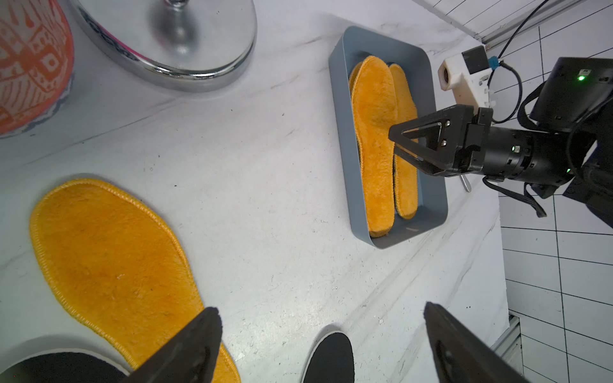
[request] Please estimate how far the blue-grey storage box at (360, 43) lies ahead of the gripper tips along its pointing axis. Measure in cm.
[reply] About 28.9 cm, forward only.
[request] How far is the fuzzy orange insole at (373, 94) displaced vertically from the end effector's aim, in the end effector frame, in cm?
[reply] Estimate: 6.5 cm up.
[request] To aim at the blue-grey storage box at (360, 43), must I shift up or down in what my camera sees?
[reply] Up, in the image.
[request] Right or left: which way to slide the gripper toward the blue-grey storage box at (360, 43)?
[reply] Right, I think.
[request] In which direction and by how much should the end effector translate sideways to align with the fuzzy orange insole at (373, 94), in cm?
[reply] About 8.5 cm right, I think.
